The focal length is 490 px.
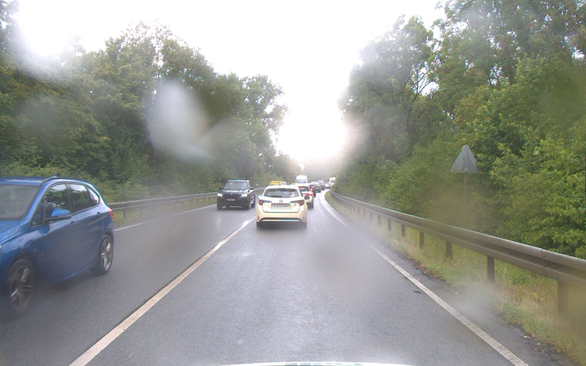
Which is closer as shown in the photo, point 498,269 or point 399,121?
point 498,269

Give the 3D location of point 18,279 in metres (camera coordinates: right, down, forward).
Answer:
(-3.17, 1.08, 5.59)

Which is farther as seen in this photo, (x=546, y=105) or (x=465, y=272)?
(x=546, y=105)

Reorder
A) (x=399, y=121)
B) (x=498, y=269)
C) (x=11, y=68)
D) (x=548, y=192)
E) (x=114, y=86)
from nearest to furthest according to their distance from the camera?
(x=498, y=269) → (x=548, y=192) → (x=11, y=68) → (x=114, y=86) → (x=399, y=121)

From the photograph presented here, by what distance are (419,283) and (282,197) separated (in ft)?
29.0

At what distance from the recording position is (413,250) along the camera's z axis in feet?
36.1

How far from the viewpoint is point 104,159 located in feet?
90.8

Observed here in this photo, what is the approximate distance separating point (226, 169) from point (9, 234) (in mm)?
53916

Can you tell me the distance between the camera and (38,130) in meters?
19.5

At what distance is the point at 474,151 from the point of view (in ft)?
53.2

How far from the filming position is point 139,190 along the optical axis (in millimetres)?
26498

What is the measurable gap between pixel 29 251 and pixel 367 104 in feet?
85.5

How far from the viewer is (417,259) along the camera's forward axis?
9666 millimetres

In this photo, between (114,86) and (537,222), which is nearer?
(537,222)

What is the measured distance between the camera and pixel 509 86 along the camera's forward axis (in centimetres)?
1323

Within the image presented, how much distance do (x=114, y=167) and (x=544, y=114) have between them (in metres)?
22.7

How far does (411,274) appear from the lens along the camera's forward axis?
27.8ft

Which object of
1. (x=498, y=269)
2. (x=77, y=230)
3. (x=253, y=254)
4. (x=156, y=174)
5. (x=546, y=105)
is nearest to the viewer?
(x=77, y=230)

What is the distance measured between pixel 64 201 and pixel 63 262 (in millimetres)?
1538

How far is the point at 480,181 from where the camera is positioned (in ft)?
45.8

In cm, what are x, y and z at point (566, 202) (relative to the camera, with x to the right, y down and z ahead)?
(449, 36, 821)

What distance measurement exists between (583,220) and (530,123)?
5571 millimetres

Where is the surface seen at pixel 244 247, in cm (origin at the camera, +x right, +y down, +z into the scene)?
(-129, 157, 1200)
